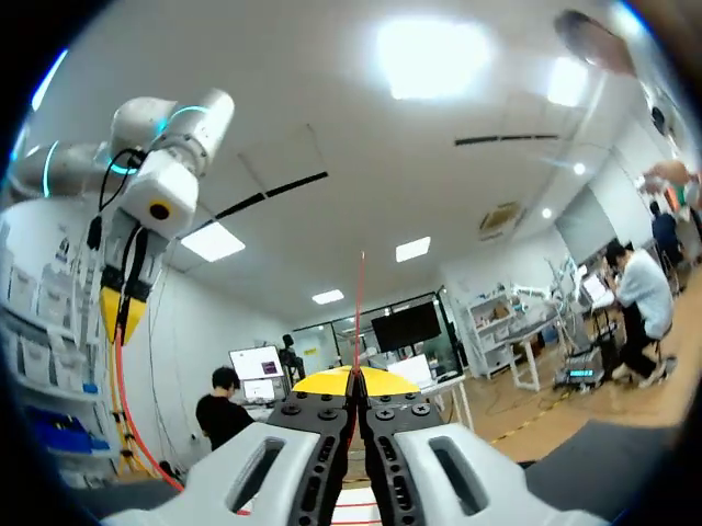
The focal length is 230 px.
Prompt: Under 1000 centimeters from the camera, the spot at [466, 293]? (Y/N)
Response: Y

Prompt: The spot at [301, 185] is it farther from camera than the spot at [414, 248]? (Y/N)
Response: N

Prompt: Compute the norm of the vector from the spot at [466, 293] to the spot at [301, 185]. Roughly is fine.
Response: about 391 centimeters

